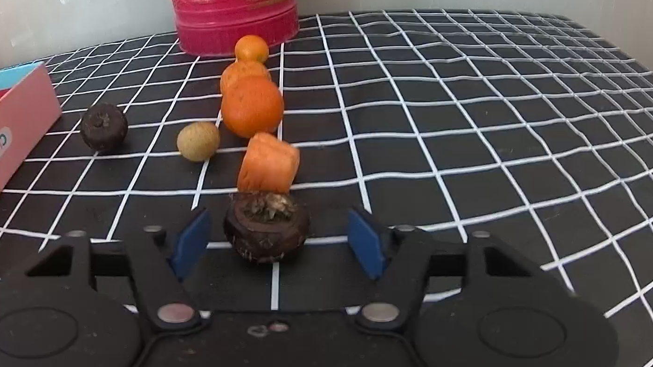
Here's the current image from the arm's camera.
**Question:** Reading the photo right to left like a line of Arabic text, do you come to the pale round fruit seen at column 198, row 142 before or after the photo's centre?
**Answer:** after

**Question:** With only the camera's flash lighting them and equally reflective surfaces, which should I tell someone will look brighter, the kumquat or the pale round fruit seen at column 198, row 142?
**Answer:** the pale round fruit

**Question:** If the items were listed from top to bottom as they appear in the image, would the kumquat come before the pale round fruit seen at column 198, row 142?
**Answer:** yes

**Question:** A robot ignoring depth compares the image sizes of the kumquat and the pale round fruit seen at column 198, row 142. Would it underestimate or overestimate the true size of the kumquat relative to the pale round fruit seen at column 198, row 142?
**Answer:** underestimate

